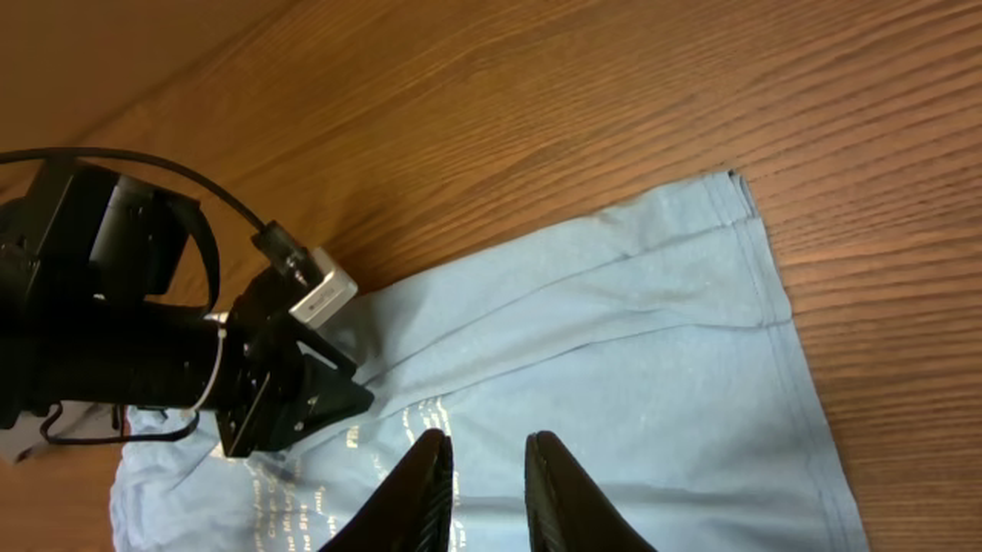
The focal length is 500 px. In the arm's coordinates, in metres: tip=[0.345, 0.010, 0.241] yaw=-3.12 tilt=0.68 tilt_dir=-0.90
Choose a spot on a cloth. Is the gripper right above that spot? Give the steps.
Cloth: pixel (602, 331)
Going straight down, the gripper lands at: (658, 362)
Offset right in the image ≈ -0.036 m
Offset up in the image ≈ 0.019 m
Image right, in the arm's axes = (cos(yaw), sin(yaw)) = (cos(-3.12), sin(-3.12)) = (-1.000, -0.022)
Image up, in the arm's axes = (-sin(yaw), cos(yaw)) = (0.022, -1.000)
Move = offset right × image right + offset up × image up = -0.036 × (-1.000, -0.022) + 0.019 × (0.022, -1.000) = (0.036, -0.018) m
New position = tip + move = (0.345, 0.010) + (0.036, -0.018) = (0.381, -0.008) m
Distance to move = √(0.036² + (-0.018)²) = 0.040 m
Lined up (within 0.02 m)? 0.040 ≥ 0.02, so no
